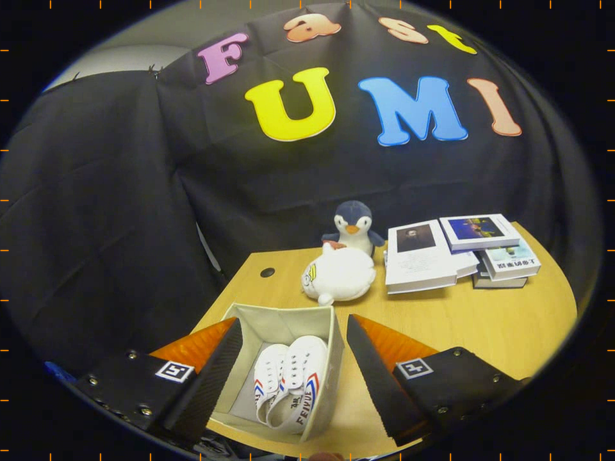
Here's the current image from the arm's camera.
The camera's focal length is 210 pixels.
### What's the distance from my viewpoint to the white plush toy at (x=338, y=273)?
~18.9 in

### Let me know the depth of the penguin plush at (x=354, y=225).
~21.5 in

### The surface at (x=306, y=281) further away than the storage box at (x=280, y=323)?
Yes

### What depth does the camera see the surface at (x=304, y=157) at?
~28.6 in

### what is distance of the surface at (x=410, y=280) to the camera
~16.3 in

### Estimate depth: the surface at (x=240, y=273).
~30.9 in

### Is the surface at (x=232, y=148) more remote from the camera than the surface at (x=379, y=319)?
Yes

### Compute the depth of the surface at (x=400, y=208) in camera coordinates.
~29.2 in

